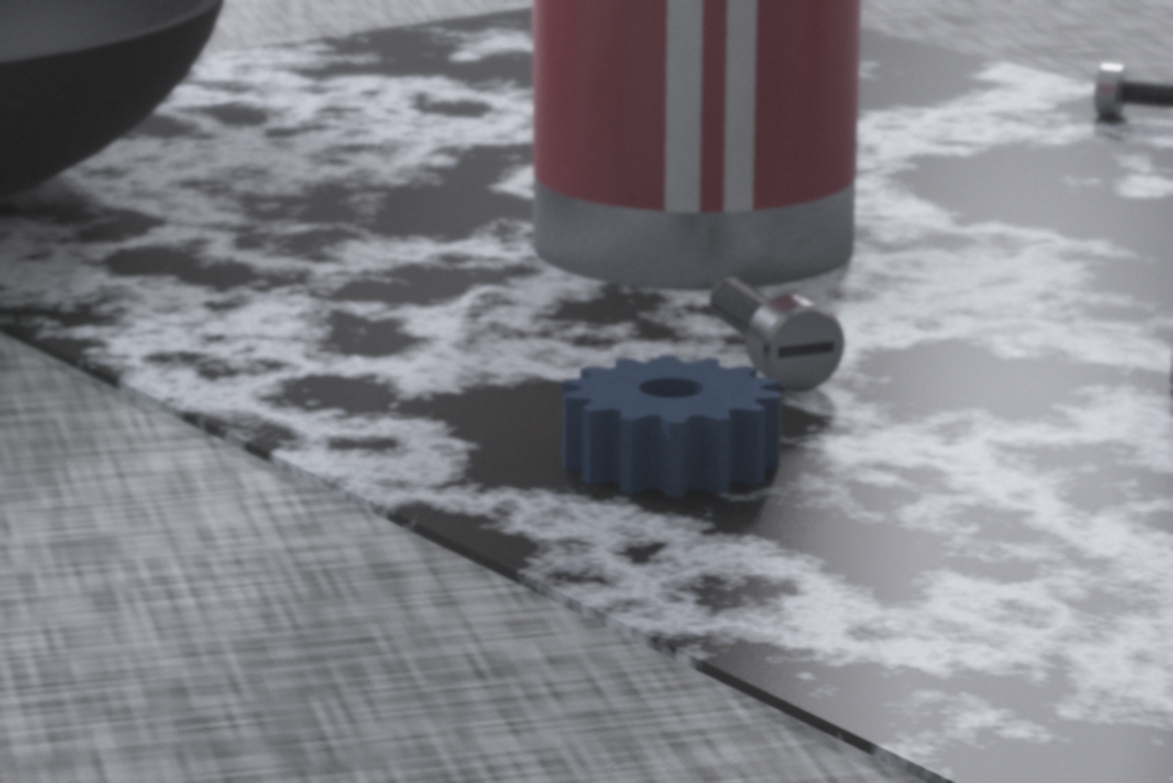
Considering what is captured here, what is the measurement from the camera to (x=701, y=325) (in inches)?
24.54

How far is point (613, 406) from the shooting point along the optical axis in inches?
21.23

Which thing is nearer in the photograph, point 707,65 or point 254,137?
point 707,65

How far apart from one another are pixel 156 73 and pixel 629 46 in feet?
0.334

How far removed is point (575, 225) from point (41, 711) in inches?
8.55

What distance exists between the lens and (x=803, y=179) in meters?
0.645

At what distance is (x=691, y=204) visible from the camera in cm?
63.9

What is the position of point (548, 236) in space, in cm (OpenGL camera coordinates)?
(-0.7, 3.0, -66.0)

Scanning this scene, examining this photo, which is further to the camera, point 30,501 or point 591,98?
point 591,98

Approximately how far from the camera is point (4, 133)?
0.654 m

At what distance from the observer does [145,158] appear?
740mm

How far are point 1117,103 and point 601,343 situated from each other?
20.8cm

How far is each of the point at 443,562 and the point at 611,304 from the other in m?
0.132

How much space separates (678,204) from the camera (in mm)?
640

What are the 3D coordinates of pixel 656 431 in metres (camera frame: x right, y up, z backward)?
(0.011, -0.006, -0.536)

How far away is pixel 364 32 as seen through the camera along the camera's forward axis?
863 millimetres

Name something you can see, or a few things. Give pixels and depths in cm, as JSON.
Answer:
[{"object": "gear", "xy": [671, 424], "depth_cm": 53.2}]

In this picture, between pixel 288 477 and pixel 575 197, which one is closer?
pixel 288 477
